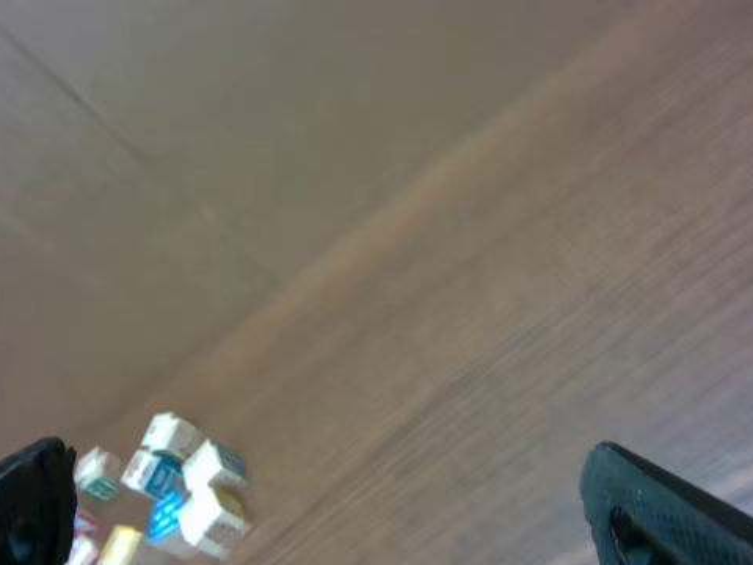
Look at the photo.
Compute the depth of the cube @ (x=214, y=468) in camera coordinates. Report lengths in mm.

370 mm

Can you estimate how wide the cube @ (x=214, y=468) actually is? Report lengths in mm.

31 mm

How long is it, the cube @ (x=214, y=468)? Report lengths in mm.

44 mm

